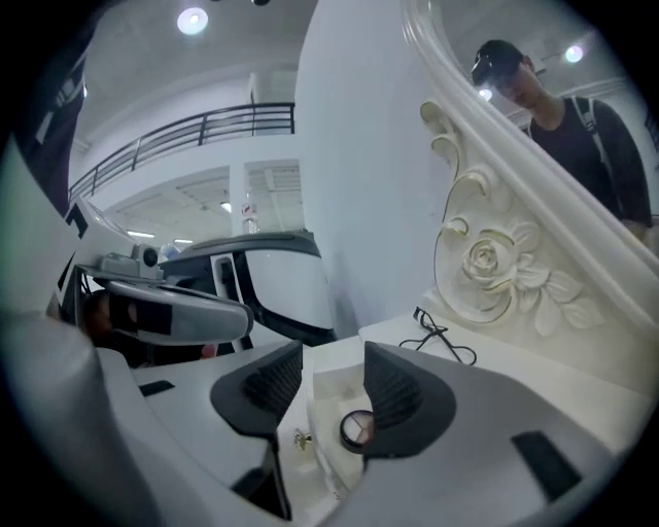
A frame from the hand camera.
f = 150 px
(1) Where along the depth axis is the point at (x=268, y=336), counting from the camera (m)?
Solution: 0.454m
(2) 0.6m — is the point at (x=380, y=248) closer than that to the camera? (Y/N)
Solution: Y
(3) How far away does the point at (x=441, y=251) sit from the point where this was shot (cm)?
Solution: 20.0cm
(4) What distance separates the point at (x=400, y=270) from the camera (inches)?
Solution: 14.1in
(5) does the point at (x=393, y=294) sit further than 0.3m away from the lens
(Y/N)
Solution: Y
